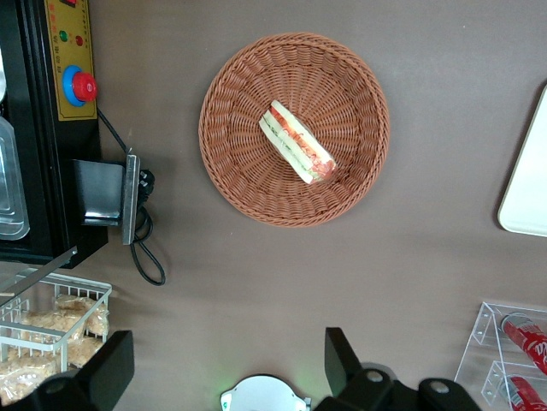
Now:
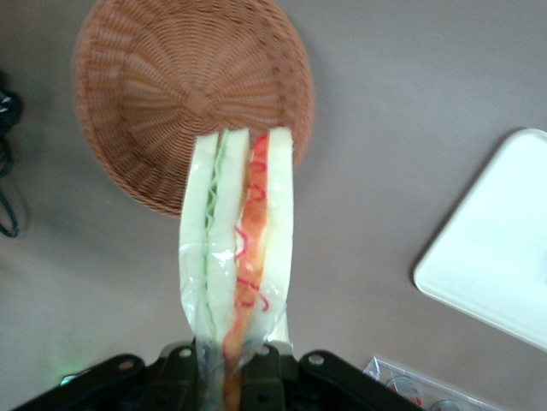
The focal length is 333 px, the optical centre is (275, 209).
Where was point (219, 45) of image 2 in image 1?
[299, 86]
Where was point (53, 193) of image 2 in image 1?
[186, 239]
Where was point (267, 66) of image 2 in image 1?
[339, 90]
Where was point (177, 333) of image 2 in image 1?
[308, 329]
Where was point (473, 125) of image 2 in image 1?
[513, 84]
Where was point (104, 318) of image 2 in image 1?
[245, 333]
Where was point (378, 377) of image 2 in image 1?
[493, 317]
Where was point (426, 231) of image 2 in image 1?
[498, 180]
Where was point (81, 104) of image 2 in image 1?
[209, 160]
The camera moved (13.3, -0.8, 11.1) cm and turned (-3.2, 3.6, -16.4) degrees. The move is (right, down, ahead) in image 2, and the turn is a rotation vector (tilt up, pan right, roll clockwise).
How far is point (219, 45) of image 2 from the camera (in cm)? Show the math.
Match in image 1: (299, 86)
Lens distortion: small
With the camera's turn undone = (299, 86) rotated by (3.2, -3.6, 16.4) degrees = (316, 75)
Disparity in x = 316 - 219 = 97 px
Pixels from centre = 316 - 275 = 41 px
Depth = (focal length * move right - pixels from centre * move ahead) / disparity = (333 * 13.3 - 41 * 11.1) / 97 = (4428.9 - 455.1) / 97 = 3973.8 / 97 = 41.0 cm
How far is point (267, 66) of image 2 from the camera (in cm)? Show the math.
Match in image 1: (339, 90)
Lens distortion: small
With the camera's turn undone = (339, 90) rotated by (3.2, -3.6, 16.4) degrees = (353, 91)
Disparity in x = 353 - 267 = 86 px
Pixels from centre = 353 - 275 = 78 px
Depth = (focal length * move right - pixels from centre * move ahead) / disparity = (333 * 13.3 - 78 * 11.1) / 86 = (4428.9 - 865.8) / 86 = 3563.1 / 86 = 41.4 cm
